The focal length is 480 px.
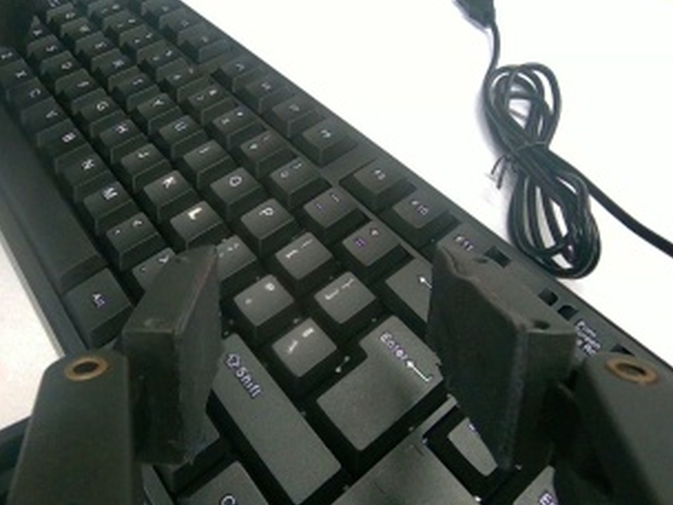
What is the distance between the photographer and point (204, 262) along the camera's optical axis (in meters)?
0.090

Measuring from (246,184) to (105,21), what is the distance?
0.454ft

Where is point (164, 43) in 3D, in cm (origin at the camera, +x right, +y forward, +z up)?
(-8.0, 21.6, 9.7)

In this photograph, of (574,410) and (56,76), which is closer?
(574,410)

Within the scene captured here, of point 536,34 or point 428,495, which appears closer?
point 428,495

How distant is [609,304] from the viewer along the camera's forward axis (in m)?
0.172

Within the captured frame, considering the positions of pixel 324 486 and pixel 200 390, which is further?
pixel 324 486

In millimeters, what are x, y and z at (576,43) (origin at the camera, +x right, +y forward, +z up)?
(126, 270, 111)

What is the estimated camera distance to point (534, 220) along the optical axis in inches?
7.30

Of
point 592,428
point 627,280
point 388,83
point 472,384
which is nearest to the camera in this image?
point 592,428

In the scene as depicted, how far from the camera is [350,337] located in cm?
13.7

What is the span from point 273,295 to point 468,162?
114mm

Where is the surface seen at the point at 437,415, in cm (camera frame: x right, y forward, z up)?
(2.5, 12.5, -4.1)

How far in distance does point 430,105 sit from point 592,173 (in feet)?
0.244

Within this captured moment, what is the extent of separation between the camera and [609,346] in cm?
13.2

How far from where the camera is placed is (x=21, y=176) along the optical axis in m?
0.167

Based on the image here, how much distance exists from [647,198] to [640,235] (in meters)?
0.069

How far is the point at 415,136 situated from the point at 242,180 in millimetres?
90

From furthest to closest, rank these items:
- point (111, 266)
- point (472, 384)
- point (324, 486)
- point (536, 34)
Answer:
point (536, 34), point (111, 266), point (324, 486), point (472, 384)

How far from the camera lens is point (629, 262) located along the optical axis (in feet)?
0.601

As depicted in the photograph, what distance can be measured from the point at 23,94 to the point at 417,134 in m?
0.172

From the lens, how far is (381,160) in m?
0.174

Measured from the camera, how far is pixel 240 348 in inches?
5.11
